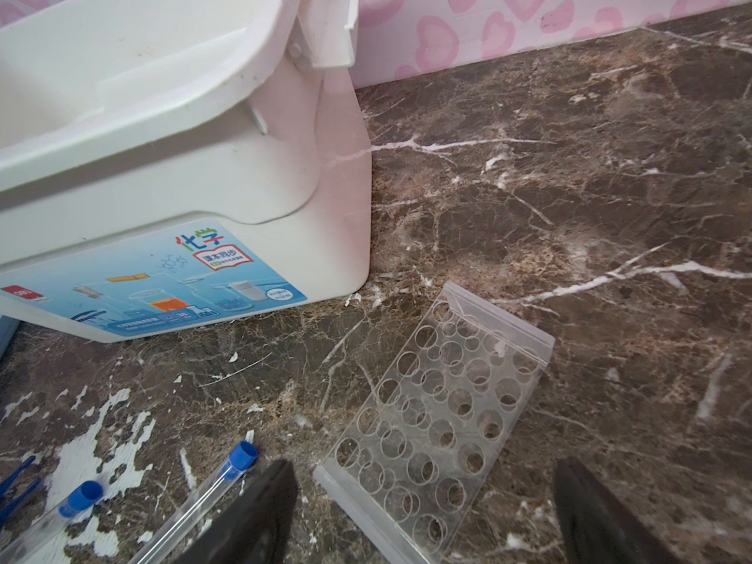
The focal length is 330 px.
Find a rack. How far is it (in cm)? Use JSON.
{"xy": [438, 417], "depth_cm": 20.5}
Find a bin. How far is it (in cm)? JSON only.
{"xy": [161, 191], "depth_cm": 15.3}
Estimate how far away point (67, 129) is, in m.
0.12
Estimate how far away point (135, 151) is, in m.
0.13
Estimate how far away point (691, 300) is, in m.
0.21
